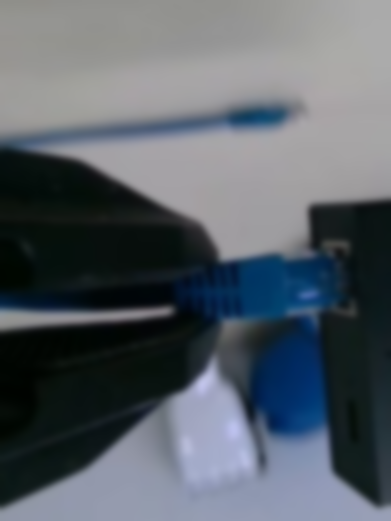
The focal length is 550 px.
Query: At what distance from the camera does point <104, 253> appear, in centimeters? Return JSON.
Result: {"estimate_cm": 6.6}
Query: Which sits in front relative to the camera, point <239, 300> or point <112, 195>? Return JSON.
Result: {"estimate": "point <112, 195>"}
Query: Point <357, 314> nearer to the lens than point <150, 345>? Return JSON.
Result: {"estimate": false}
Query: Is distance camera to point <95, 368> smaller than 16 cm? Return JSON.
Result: {"estimate": true}
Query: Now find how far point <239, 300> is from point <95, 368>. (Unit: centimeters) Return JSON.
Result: {"estimate_cm": 3.5}
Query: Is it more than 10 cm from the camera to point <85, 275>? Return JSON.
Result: {"estimate": false}
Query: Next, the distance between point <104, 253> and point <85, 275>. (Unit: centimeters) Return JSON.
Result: {"estimate_cm": 0.4}
